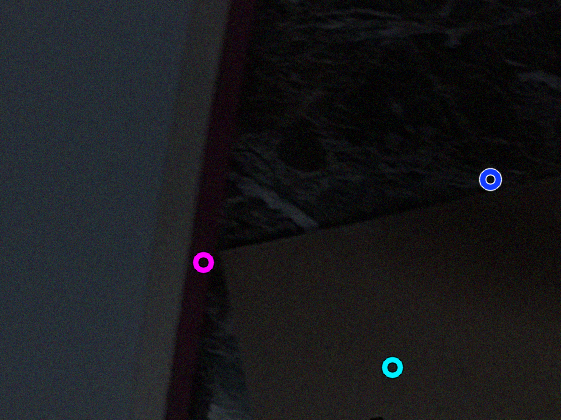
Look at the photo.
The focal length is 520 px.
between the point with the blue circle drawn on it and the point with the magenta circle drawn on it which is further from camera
the point with the magenta circle drawn on it
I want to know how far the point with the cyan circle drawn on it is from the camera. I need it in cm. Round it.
16 cm
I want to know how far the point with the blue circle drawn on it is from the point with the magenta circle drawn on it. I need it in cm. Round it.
10 cm
